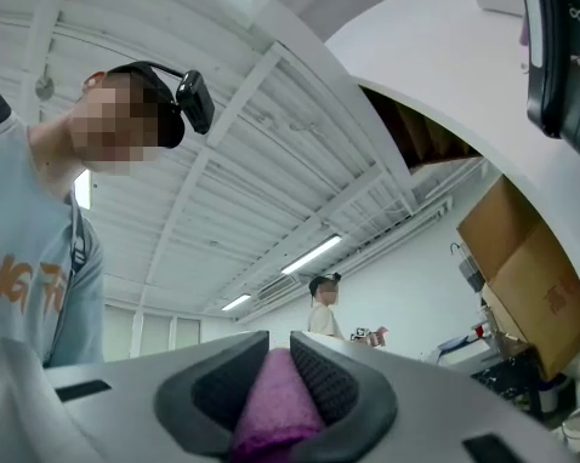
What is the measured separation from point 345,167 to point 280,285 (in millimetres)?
2897

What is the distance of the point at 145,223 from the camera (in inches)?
83.75

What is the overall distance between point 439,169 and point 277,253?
2.846 meters

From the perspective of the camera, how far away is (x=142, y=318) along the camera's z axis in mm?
3398

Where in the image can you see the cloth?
(272, 416)

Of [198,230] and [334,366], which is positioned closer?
[334,366]

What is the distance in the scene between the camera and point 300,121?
5.528ft

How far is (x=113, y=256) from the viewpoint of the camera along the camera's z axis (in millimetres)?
2413

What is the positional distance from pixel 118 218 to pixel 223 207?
154.8 cm

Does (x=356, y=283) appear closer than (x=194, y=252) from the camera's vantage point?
No

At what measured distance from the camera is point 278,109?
155.8 cm

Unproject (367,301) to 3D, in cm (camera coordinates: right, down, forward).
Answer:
(144.8, 128.5, 315.2)

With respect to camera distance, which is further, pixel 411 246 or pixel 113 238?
pixel 411 246

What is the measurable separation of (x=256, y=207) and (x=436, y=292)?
9.990 ft

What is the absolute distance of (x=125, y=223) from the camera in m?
2.031

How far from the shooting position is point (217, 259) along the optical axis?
3150 millimetres

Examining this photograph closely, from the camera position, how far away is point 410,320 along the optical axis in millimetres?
2494

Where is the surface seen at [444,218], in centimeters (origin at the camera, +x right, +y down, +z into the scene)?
(267.1, -24.6, 266.0)
